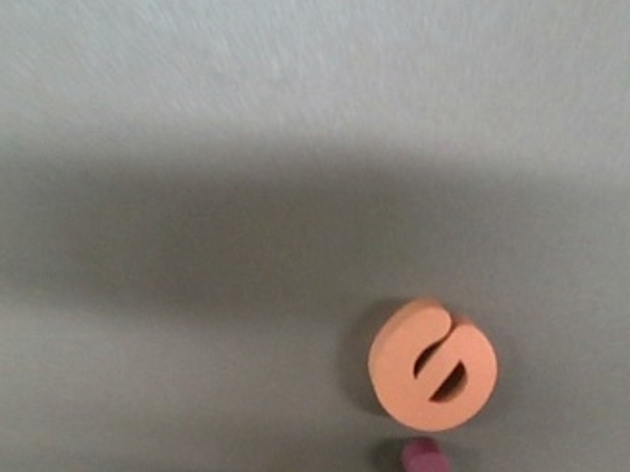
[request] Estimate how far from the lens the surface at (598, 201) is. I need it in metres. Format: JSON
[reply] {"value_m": 0.153}
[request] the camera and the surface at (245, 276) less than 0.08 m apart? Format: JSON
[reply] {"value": false}
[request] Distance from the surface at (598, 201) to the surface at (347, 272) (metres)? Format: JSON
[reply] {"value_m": 0.054}
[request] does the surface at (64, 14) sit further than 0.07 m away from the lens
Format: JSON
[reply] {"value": true}
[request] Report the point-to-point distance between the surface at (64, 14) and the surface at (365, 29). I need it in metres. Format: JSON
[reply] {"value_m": 0.055}
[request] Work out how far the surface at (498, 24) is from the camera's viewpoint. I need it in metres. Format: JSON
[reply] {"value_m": 0.145}
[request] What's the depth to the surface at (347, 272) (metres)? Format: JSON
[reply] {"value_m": 0.152}
